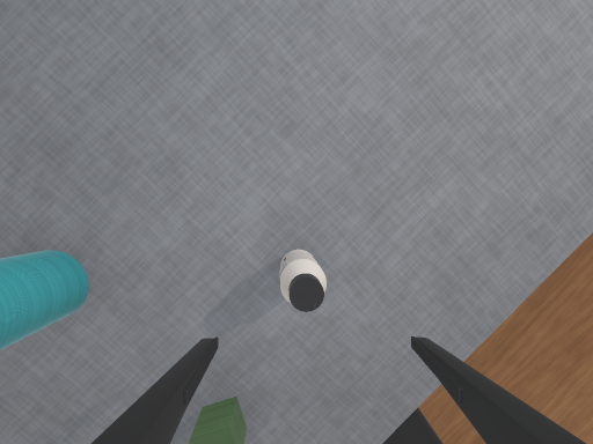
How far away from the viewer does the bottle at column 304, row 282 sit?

roughly 20 cm

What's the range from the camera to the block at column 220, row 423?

roughly 27 cm

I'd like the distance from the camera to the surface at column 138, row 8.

roughly 27 cm

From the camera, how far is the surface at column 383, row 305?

roughly 31 cm

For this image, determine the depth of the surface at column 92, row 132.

roughly 27 cm

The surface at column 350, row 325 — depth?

roughly 31 cm

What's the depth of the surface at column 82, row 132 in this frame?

roughly 27 cm

